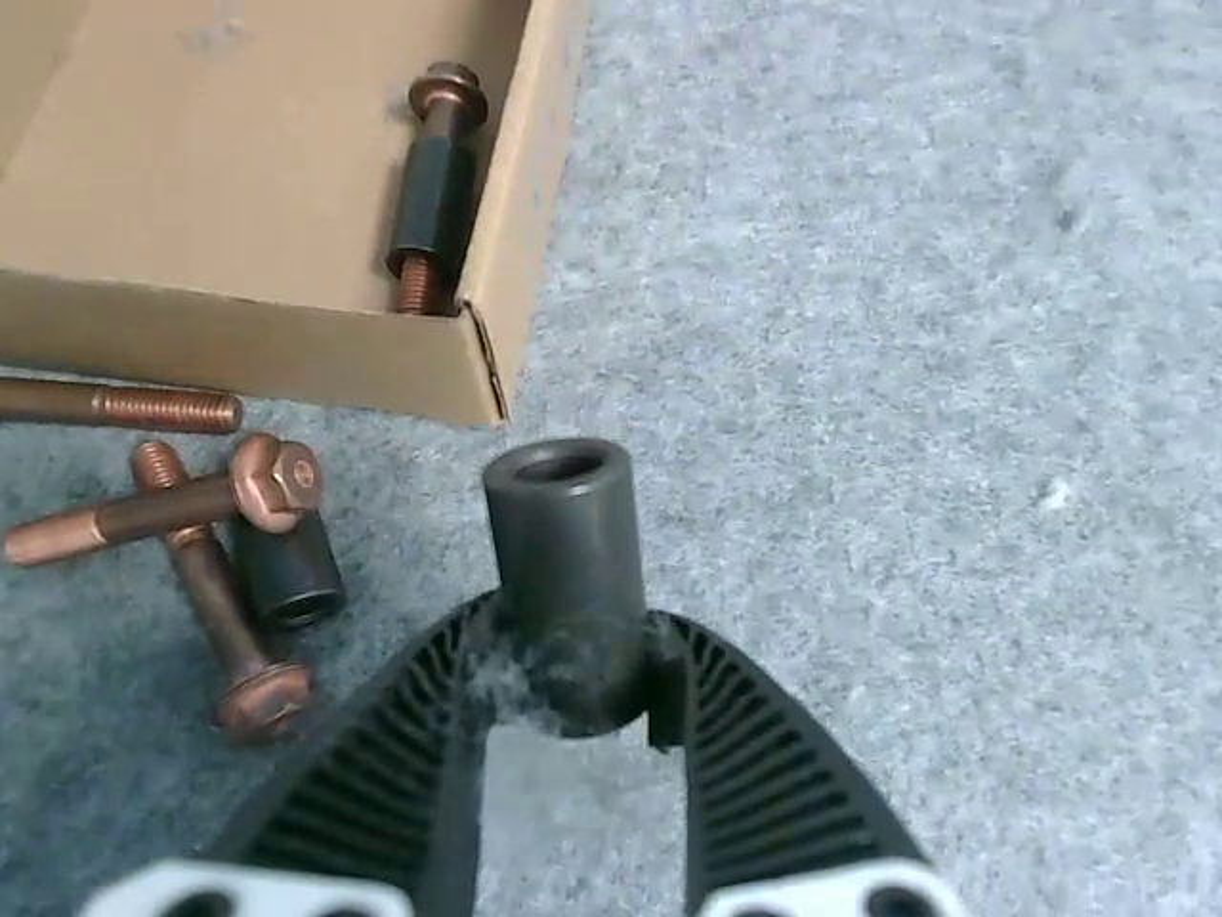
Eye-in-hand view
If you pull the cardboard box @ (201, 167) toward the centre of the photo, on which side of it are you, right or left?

Right.

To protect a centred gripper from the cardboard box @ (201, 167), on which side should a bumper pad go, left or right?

Left.

